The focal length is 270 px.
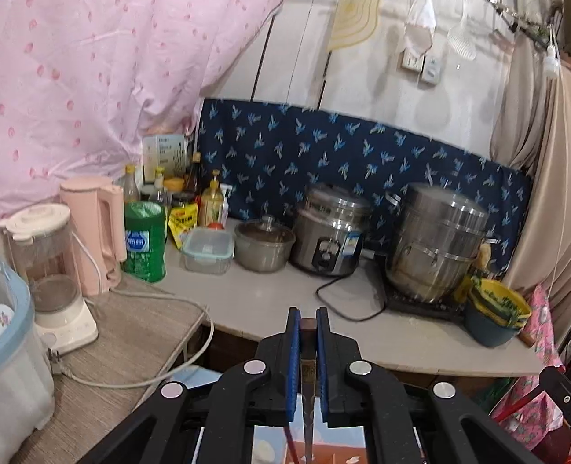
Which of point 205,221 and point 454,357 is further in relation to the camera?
point 205,221

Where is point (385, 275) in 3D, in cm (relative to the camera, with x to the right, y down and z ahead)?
(31.9, 13.7, 81.7)

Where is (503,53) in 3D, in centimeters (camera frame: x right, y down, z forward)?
(100.9, -88.6, 75.7)

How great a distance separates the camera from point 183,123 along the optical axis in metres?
0.96

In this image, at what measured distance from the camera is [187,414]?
59 millimetres

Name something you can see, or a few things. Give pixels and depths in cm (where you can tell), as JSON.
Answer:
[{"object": "dark brown chopstick", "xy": [307, 421]}, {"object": "green bottle", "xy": [144, 240], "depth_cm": 57.6}]

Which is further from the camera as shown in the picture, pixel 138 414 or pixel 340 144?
pixel 340 144

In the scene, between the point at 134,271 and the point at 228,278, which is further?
the point at 228,278

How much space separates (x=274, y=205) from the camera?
1.11 metres

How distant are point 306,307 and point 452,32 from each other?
1.08 meters

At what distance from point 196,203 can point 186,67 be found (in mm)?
479

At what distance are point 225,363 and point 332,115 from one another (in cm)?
92.0

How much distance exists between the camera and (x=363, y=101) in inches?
38.82

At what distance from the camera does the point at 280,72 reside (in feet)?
3.29

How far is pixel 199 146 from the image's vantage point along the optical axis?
1.07 meters

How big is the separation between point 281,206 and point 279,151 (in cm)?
22.4

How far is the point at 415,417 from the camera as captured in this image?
0.06 m

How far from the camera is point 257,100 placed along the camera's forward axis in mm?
1056
